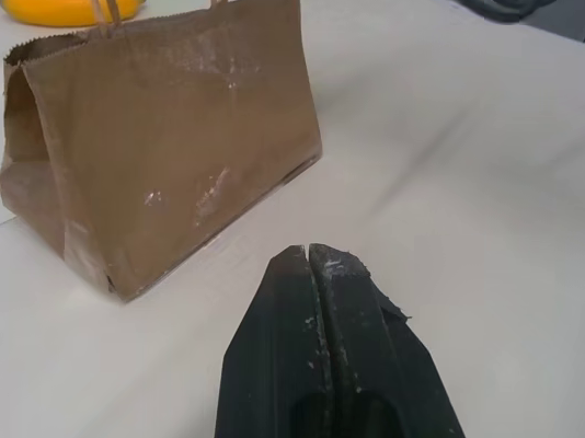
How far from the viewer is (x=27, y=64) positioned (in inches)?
7.04

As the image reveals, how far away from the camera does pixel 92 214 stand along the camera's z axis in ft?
0.717

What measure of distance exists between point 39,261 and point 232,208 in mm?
128

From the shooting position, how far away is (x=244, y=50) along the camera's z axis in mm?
277

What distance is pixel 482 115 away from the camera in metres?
0.429

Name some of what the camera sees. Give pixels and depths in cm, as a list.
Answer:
- bag (164, 120): 24.1 cm

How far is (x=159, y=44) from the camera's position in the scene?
22.9cm

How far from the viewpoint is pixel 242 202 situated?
303 millimetres

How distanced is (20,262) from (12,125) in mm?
95

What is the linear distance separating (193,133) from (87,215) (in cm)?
7.8

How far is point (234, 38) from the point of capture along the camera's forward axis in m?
0.269

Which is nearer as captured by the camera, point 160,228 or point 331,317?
point 331,317

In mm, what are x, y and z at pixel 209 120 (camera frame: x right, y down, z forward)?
(-51, -60, 265)

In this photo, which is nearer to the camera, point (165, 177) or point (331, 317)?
point (331, 317)

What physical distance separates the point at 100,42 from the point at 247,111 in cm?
10.6

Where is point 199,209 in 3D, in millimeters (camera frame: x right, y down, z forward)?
(-59, -6, 273)

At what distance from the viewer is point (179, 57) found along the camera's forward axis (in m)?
0.241

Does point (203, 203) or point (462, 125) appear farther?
point (462, 125)
